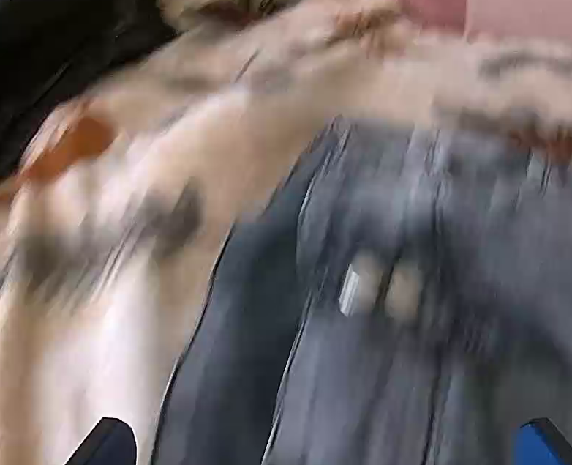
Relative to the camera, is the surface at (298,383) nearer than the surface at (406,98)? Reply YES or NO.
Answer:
YES.
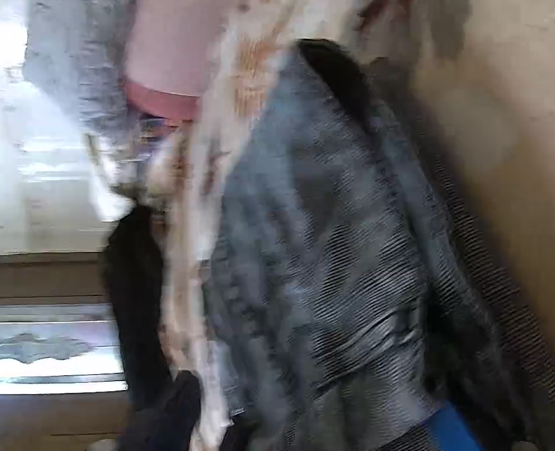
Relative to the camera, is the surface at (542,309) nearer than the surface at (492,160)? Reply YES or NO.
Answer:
YES.
